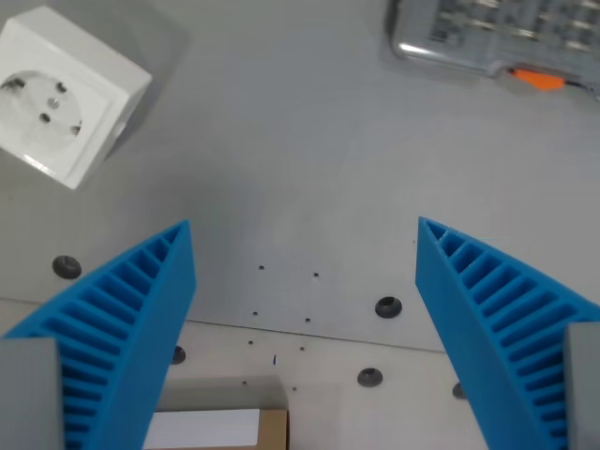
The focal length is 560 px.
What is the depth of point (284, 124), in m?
0.324
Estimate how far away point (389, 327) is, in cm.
38.8
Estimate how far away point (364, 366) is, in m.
0.402
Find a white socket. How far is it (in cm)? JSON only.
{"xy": [71, 93], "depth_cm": 28.2}
